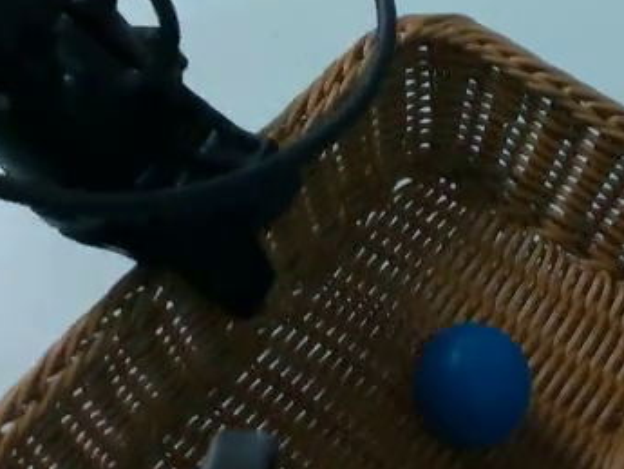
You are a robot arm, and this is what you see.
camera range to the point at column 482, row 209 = 53.2 centimetres
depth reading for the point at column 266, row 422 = 46.8 centimetres
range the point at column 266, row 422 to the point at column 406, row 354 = 7.0 centimetres
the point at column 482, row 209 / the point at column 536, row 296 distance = 5.1 centimetres
